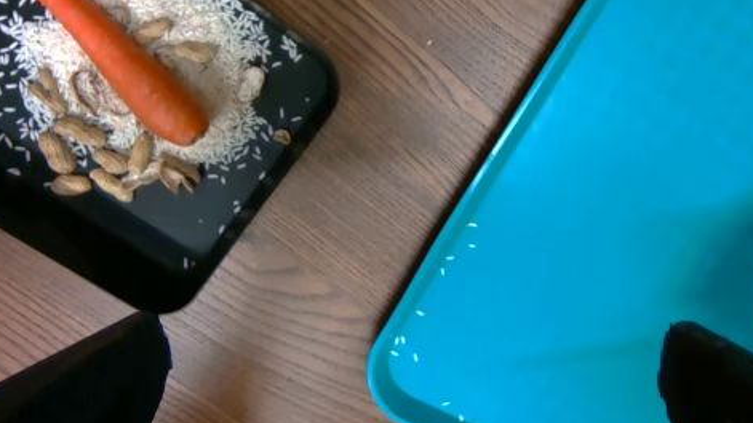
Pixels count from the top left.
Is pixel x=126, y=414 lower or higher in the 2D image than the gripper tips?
Lower.
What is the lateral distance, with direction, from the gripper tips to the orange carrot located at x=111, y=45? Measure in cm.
Left by 16.4 cm.
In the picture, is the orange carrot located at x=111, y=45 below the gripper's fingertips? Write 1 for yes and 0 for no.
0.
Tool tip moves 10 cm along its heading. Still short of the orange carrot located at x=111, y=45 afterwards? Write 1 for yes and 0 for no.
1
